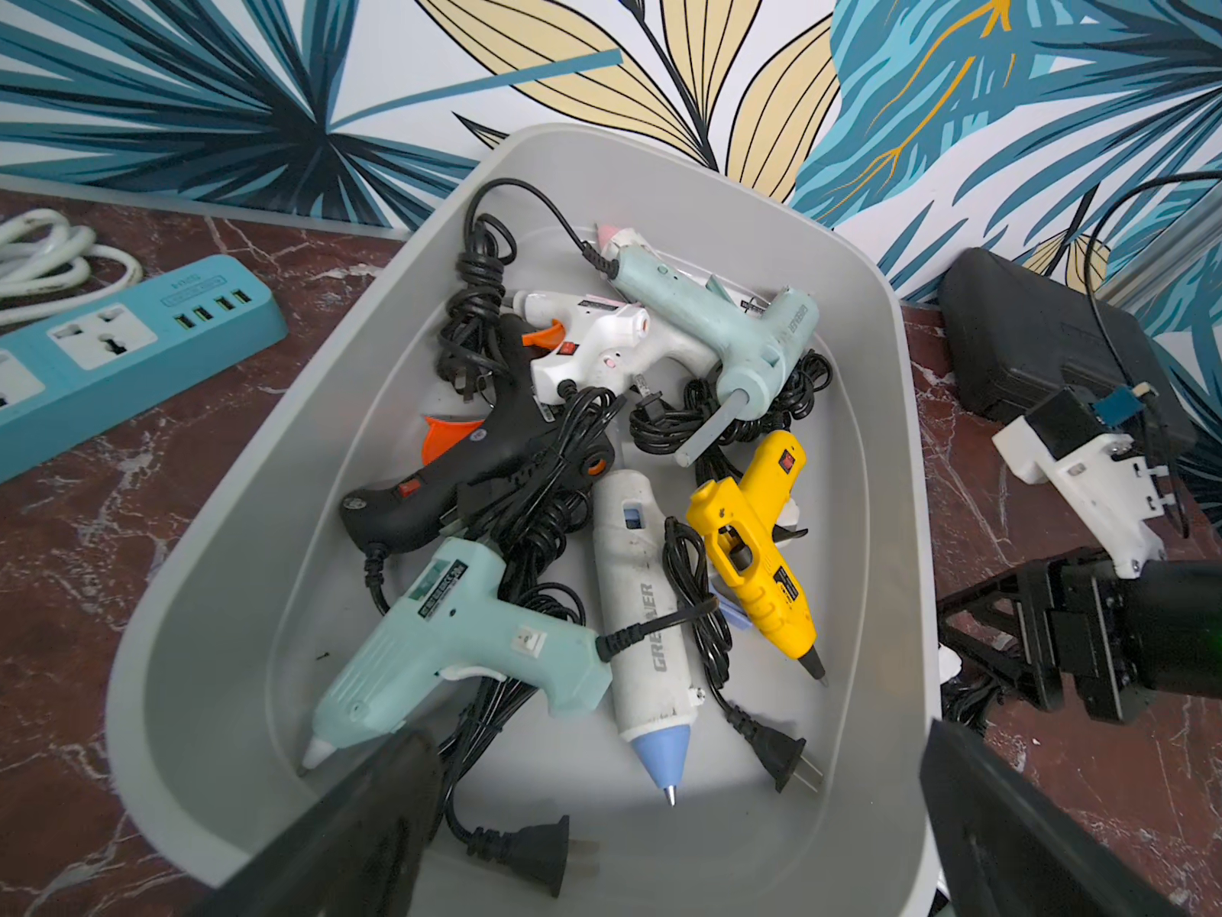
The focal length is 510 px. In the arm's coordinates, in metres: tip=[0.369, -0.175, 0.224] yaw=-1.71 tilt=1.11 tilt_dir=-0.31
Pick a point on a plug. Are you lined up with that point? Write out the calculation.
Plug: at (774, 746)
Going straight down, the gripper lands at: (544, 806)
Gap right in the picture ≈ 0.120 m
Gap up in the picture ≈ 0.027 m
Picture right, in the arm's axes = (cos(yaw), sin(yaw)) = (cos(-1.71), sin(-1.71)) = (-0.139, -0.990)
Picture up, in the arm's axes = (-sin(yaw), cos(yaw)) = (0.990, -0.139)
Move = gap right × picture right + gap up × picture up = 0.120 × (-0.139, -0.990) + 0.027 × (0.990, -0.139) = (0.010, -0.123) m
New position = tip + move = (0.369, -0.175) + (0.010, -0.123) = (0.379, -0.298) m
Distance to move = √(0.010² + (-0.123)²) = 0.123 m
Lined up (within 0.02 m)? 0.123 ≥ 0.02, so no
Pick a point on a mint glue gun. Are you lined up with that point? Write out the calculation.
Mint glue gun: at (759, 348)
Going straight down, the gripper lands at: (544, 806)
Gap right in the picture ≈ 0.101 m
Gap up in the picture ≈ 0.250 m
Picture right, in the arm's axes = (cos(yaw), sin(yaw)) = (cos(-1.71), sin(-1.71)) = (-0.139, -0.990)
Picture up, in the arm's axes = (-sin(yaw), cos(yaw)) = (0.990, -0.139)
Move = gap right × picture right + gap up × picture up = 0.101 × (-0.139, -0.990) + 0.250 × (0.990, -0.139) = (0.233, -0.135) m
New position = tip + move = (0.369, -0.175) + (0.233, -0.135) = (0.602, -0.310) m
Distance to move = √(0.233² + (-0.135)²) = 0.269 m
Lined up (within 0.02 m)? 0.269 ≥ 0.02, so no
